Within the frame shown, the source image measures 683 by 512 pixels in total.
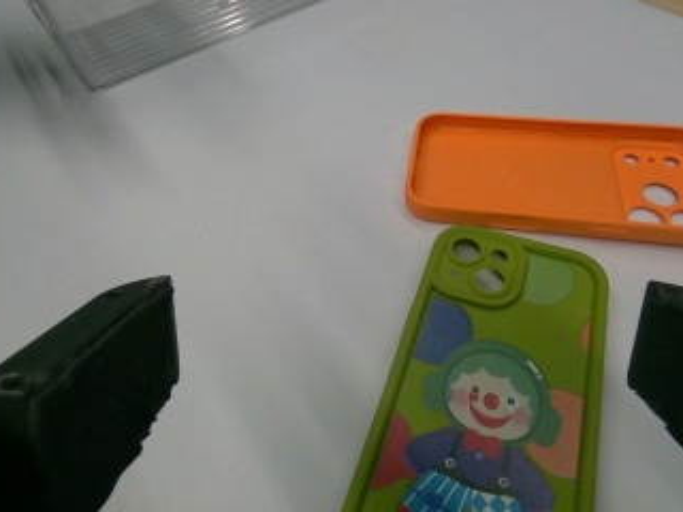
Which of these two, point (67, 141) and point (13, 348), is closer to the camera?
point (13, 348)

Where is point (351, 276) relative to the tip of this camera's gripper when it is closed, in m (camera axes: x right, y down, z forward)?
(-0.008, 0.003, 0.104)

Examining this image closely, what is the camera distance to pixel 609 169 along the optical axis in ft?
0.783

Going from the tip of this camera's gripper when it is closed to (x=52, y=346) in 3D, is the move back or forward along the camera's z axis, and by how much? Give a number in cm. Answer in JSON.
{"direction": "back", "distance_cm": 4.7}

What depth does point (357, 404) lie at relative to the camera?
180 mm

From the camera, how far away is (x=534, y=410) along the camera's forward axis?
0.533 ft

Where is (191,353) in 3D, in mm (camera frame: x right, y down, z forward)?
(-64, 42, 200)

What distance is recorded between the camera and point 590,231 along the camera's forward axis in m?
0.212

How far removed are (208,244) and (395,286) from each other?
0.097m

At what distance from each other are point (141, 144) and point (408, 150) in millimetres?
162

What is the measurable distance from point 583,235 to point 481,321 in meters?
0.075

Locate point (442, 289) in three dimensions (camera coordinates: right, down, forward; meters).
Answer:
(0.042, 0.014, 0.192)

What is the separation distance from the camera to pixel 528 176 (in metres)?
0.241

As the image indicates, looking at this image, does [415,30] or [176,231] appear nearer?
[176,231]

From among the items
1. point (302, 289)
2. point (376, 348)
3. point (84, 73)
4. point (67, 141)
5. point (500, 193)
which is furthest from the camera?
point (84, 73)

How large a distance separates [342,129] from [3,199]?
0.198 m

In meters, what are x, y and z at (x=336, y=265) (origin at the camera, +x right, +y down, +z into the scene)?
(-0.002, 0.005, 0.220)

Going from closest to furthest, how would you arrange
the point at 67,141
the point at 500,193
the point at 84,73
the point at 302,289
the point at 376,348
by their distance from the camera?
the point at 376,348
the point at 302,289
the point at 500,193
the point at 67,141
the point at 84,73

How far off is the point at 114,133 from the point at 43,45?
5.59 inches

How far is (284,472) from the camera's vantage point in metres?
0.168

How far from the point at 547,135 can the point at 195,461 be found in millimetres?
238

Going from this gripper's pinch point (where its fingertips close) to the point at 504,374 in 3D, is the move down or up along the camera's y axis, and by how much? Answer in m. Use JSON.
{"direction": "down", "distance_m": 0.038}

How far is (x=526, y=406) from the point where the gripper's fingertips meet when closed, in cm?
8.8

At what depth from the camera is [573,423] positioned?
0.158m

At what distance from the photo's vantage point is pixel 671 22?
1.048 feet

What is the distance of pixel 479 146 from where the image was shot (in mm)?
257

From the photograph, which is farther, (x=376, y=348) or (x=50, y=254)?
(x=50, y=254)
